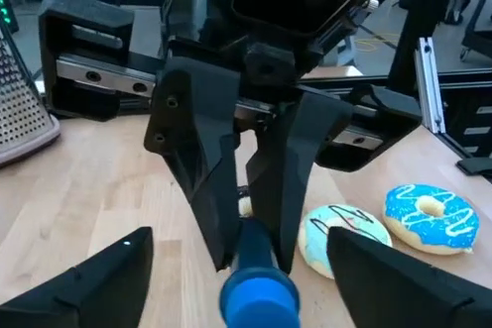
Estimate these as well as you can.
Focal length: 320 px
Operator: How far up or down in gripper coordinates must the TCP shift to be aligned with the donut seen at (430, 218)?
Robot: Down: 80 millimetres.
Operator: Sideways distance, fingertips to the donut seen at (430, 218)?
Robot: Right: 198 millimetres.
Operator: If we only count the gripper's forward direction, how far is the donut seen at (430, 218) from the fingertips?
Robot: ~175 millimetres.
